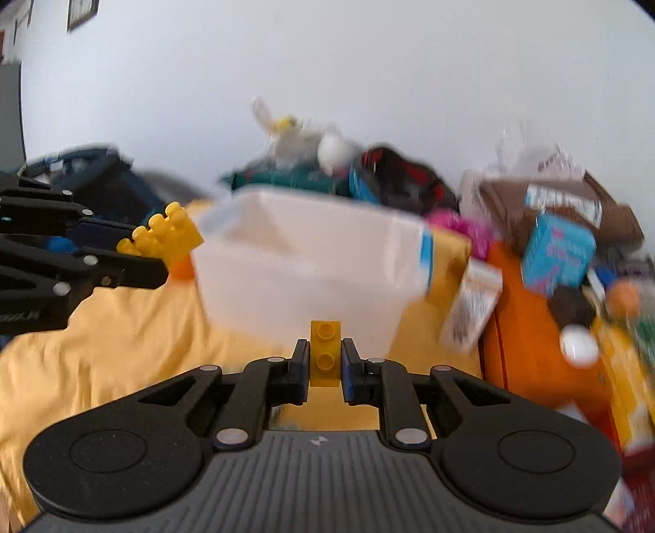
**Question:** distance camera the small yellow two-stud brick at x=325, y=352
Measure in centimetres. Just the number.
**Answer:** 12.8

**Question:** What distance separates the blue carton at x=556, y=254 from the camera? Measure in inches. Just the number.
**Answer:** 12.0

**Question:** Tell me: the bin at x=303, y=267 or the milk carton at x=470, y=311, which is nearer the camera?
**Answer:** bin

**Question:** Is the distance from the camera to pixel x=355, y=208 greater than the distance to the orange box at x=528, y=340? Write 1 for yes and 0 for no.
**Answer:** 1

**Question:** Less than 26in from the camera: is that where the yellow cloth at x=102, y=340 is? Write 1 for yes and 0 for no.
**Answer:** 1

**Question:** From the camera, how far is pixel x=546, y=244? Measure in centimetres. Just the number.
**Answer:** 31.1

